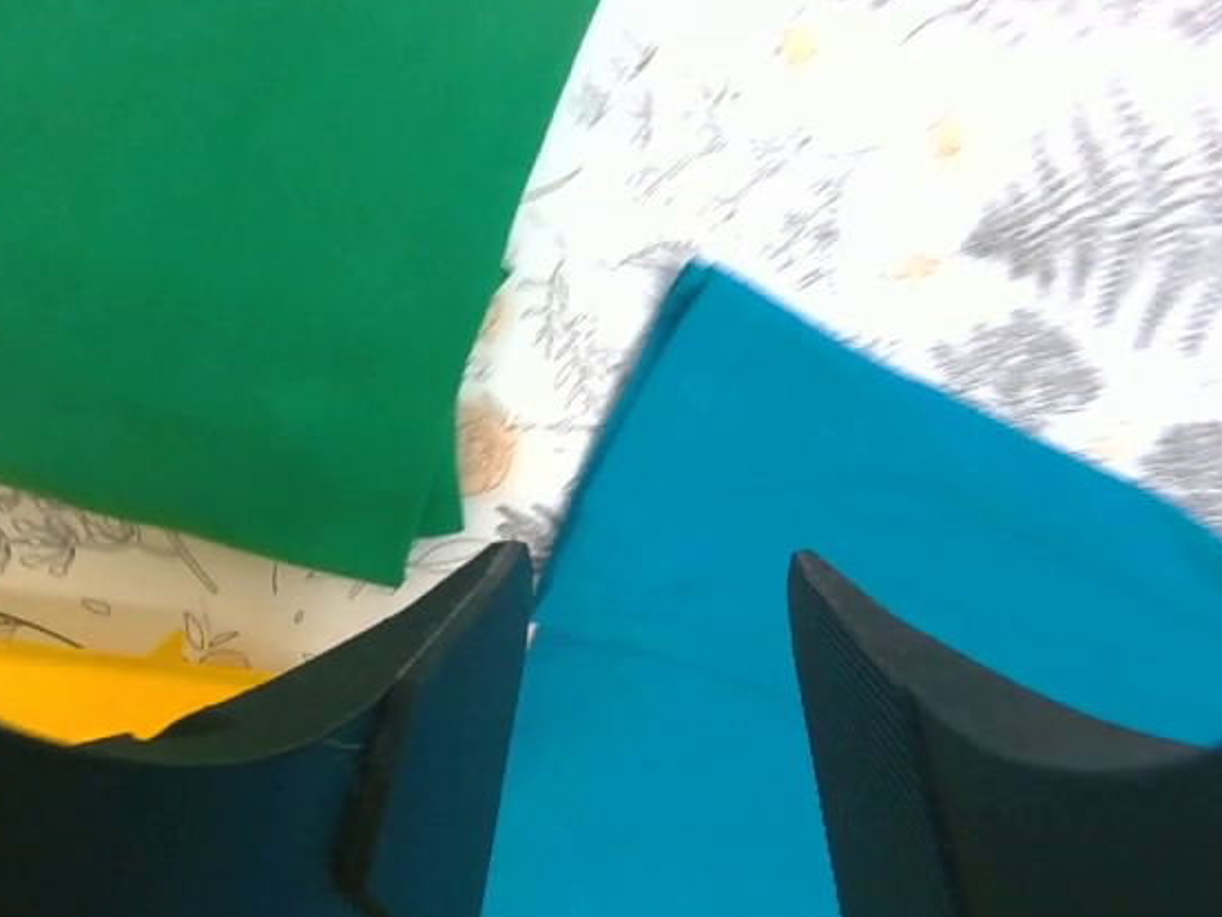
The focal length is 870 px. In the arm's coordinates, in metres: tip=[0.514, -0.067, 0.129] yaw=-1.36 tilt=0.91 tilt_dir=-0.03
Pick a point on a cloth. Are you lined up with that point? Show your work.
Cloth: pixel (660, 847)
Spot straight below the gripper: (547, 520)
Gap right in the picture ≈ 0.035 m
Gap up in the picture ≈ -0.103 m
Picture right, in the arm's axes = (cos(yaw), sin(yaw)) = (cos(-1.36), sin(-1.36)) = (0.209, -0.978)
Picture up, in the arm's axes = (-sin(yaw), cos(yaw)) = (0.978, 0.209)
Move = gap right × picture right + gap up × picture up = 0.035 × (0.209, -0.978) + (-0.103) × (0.978, 0.209) = (-0.093, -0.056) m
Goal = tip + move = (0.514, -0.067) + (-0.093, -0.056) = (0.421, -0.123) m
Length of the move = √((-0.093)² + (-0.056)²) = 0.109 m
Lined up (within 0.02 m)? 0.109 ≥ 0.02, so no
